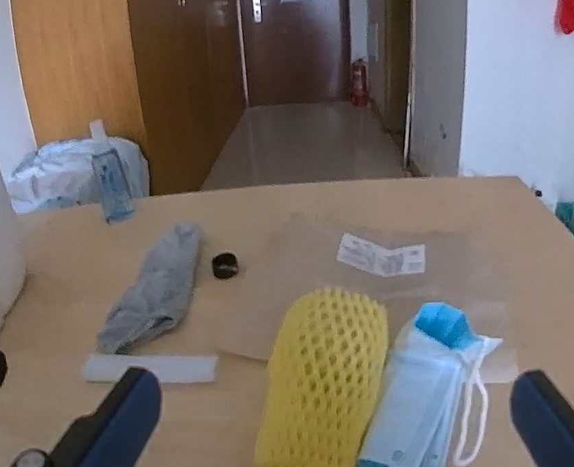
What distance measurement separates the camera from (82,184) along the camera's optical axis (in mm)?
1312

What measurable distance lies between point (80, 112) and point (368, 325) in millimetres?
1742

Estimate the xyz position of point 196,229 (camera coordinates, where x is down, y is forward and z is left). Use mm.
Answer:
(-4, 418, 92)

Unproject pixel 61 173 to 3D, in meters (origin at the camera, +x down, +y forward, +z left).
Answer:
(-0.236, 1.427, 0.872)

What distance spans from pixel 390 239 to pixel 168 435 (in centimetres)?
27.0

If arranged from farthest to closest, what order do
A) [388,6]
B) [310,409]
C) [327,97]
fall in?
[327,97]
[388,6]
[310,409]

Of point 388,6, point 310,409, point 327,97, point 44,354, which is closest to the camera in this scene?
point 310,409

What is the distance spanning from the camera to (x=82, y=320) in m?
0.340

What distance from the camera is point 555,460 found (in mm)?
67

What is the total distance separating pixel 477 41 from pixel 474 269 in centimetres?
128.9

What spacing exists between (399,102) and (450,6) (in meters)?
1.383

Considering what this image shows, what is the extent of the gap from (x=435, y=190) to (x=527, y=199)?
4.63 inches

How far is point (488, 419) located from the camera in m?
0.214

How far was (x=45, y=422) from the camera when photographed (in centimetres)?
24.3

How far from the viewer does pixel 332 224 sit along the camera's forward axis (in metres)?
0.414

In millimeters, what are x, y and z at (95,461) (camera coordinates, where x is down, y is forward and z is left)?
(46, 71, 41)

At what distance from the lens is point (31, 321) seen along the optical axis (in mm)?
345

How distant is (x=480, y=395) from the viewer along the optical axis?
231 millimetres

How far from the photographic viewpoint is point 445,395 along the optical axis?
0.220 m

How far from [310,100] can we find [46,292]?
3850mm

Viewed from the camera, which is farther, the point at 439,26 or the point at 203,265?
the point at 439,26

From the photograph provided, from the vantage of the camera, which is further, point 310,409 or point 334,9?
point 334,9

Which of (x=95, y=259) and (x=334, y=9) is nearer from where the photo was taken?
(x=95, y=259)
